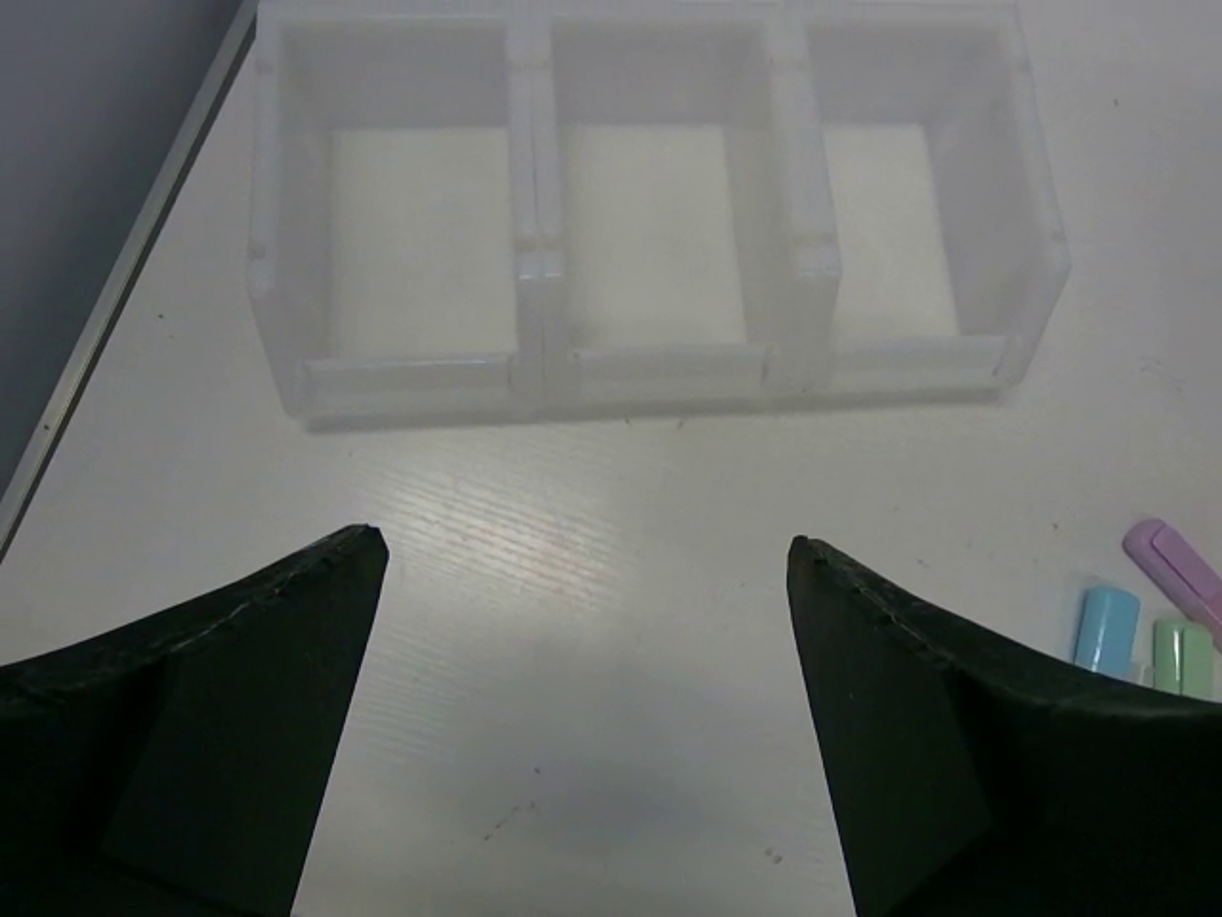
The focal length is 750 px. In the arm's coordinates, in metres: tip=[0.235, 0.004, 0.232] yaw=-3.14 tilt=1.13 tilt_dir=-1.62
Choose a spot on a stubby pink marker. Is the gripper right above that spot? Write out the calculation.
Stubby pink marker: pixel (1156, 545)
Spot straight below the gripper: (552, 609)
Error right in the image ≈ 0.307 m
Error up in the image ≈ 0.035 m
Image right, in the arm's axes = (cos(yaw), sin(yaw)) = (cos(-3.14), sin(-3.14)) = (-1.000, -0.002)
Image up, in the arm's axes = (-sin(yaw), cos(yaw)) = (0.002, -1.000)
Move = error right × image right + error up × image up = 0.307 × (-1.000, -0.002) + 0.035 × (0.002, -1.000) = (-0.307, -0.036) m
Target = tip + move = (0.235, 0.004) + (-0.307, -0.036) = (-0.072, -0.032) m
Length of the move = √((-0.307)² + (-0.036)²) = 0.309 m
Lined up (within 0.02 m)? 0.309 ≥ 0.02, so no
